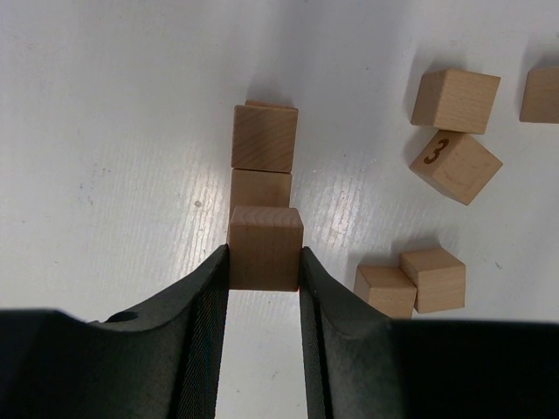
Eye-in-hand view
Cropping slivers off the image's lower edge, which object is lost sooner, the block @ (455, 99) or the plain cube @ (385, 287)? The plain cube.
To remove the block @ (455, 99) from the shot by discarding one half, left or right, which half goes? Right.
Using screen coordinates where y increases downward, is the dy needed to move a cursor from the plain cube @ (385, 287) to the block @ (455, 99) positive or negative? Negative.
